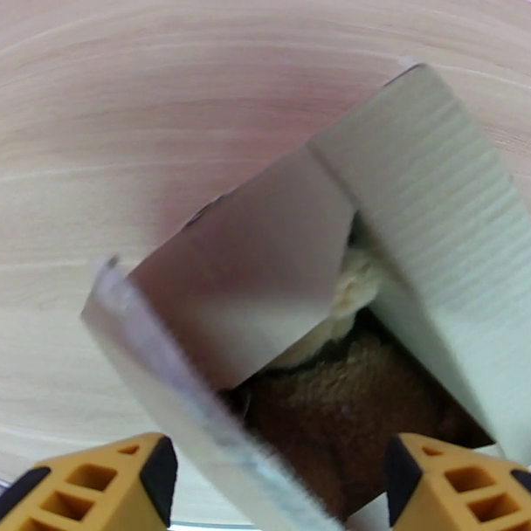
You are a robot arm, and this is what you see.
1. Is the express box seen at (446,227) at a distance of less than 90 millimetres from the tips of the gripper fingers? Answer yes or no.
no
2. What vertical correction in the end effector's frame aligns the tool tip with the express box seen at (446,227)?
32 millimetres up
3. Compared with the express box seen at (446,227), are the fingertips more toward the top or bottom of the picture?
bottom
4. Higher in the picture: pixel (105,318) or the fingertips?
pixel (105,318)
